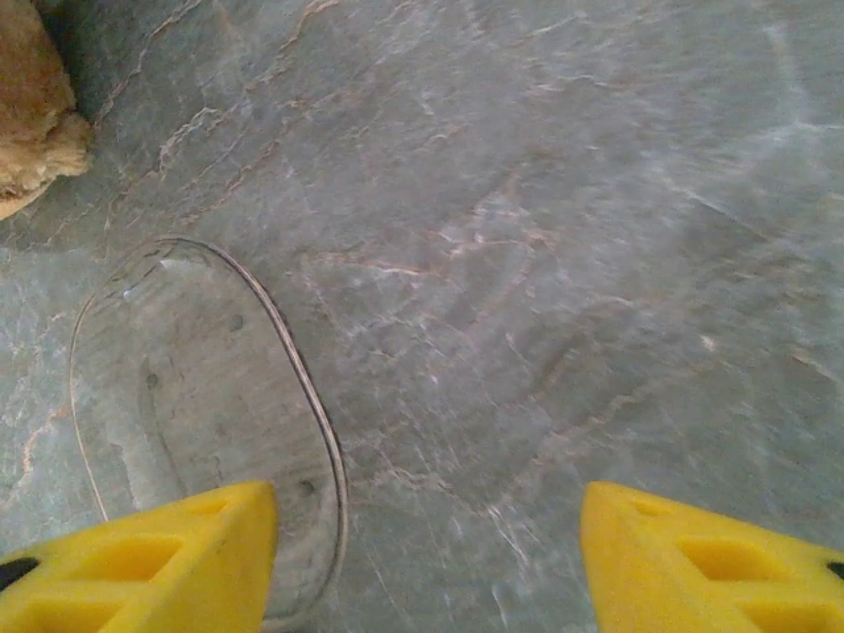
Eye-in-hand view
If the camera swivels sideways, in which direction, right or left, is the brown stuffed toy lost before it is ever centred?

Right.

If the gripper slid straight sideways into the brown stuffed toy, which side of the brown stuffed toy, as the camera sees it, would take the hit, right or left?

Right.

